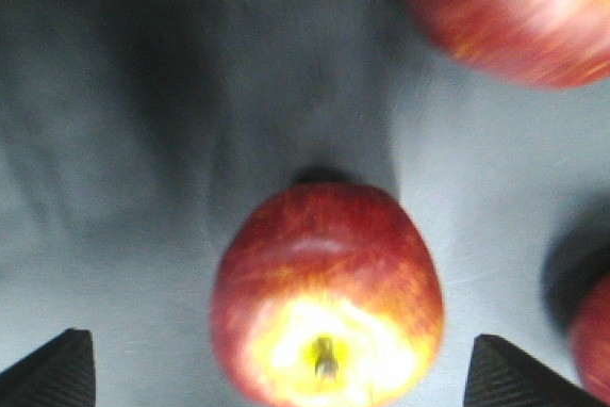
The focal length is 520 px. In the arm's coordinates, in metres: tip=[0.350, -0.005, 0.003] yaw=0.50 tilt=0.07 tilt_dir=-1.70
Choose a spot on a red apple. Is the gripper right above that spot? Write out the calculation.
Red apple: pixel (327, 305)
Spot straight below the gripper: (295, 306)
Error right in the picture ~ 0.009 m
Error up in the picture ~ 0.001 m
Picture right, in the arm's axes = (cos(yaw), sin(yaw)) = (cos(0.50), sin(0.50)) = (0.878, 0.479)
Picture up, in the arm's axes = (-sin(yaw), cos(yaw)) = (-0.479, 0.878)
Move = error right * picture right + error up * picture up = 0.009 * (0.878, 0.479) + 0.001 * (-0.479, 0.878) = (0.007, 0.005) m
Goal = tip + move = (0.350, -0.005) + (0.007, 0.005) = (0.357, 0.000) m
Distance to move = sqrt(0.007**2 + 0.005**2) = 0.009 m
Lined up (within 0.02 m)? 0.009 < 0.02, so yes
